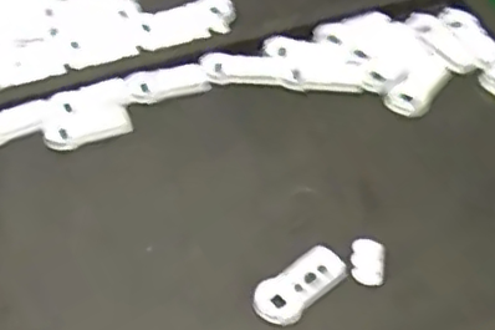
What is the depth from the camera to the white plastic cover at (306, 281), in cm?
44.6
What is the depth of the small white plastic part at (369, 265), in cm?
45.1
